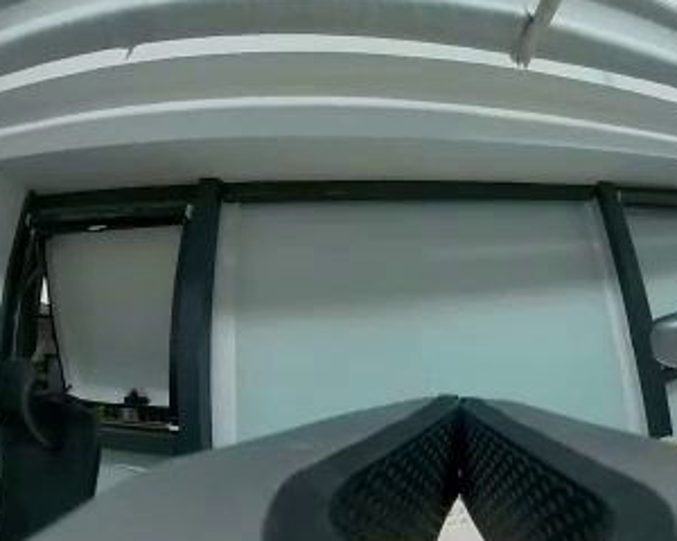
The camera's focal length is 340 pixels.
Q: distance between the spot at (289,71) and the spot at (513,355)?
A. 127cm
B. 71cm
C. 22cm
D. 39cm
A
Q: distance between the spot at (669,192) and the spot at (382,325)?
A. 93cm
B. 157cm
B
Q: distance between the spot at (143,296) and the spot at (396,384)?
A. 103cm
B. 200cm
A
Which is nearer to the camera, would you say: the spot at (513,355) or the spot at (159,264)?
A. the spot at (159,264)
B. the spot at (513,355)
B
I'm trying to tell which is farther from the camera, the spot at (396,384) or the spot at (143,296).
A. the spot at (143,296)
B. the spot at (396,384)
A
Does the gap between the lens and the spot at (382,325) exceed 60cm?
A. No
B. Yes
B
